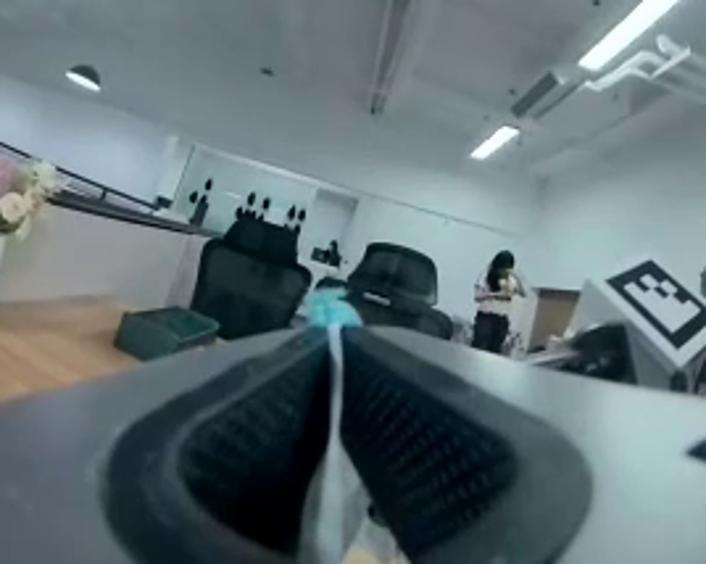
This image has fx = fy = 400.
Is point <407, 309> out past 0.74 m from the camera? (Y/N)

Y

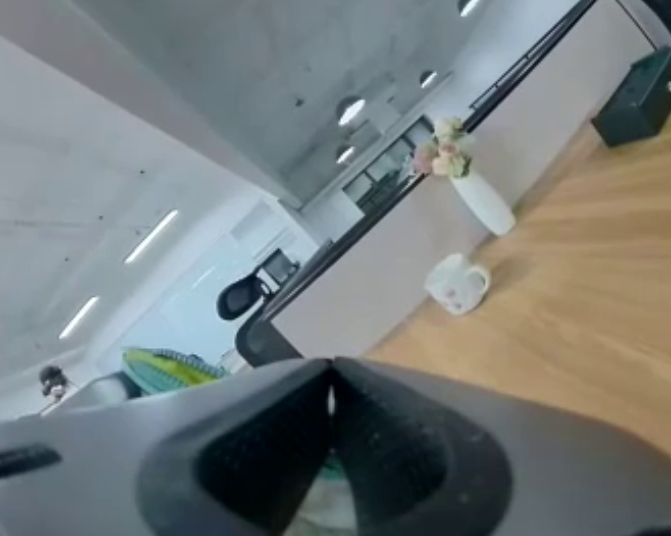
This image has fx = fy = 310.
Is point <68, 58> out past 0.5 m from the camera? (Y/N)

Y

